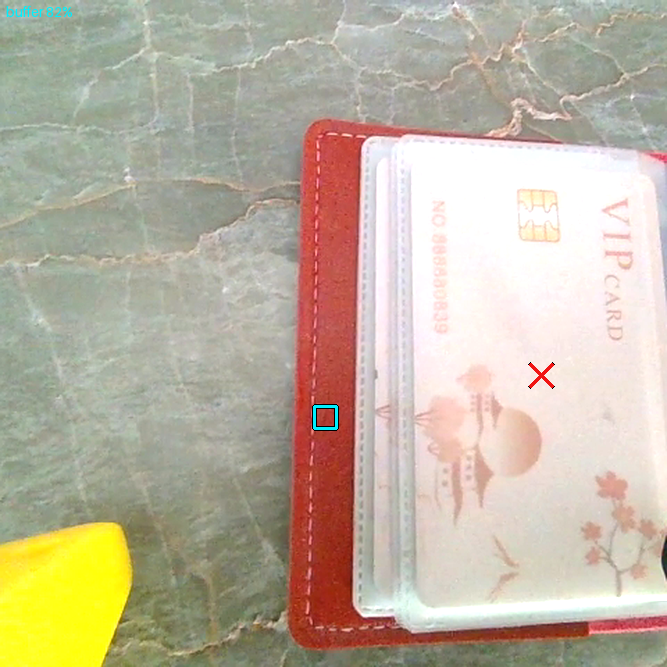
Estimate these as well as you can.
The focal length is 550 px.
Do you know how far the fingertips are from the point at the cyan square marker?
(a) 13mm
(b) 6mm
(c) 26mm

c

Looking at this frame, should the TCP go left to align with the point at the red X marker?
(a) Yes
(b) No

b

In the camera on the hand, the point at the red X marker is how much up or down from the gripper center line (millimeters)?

Up: 18mm

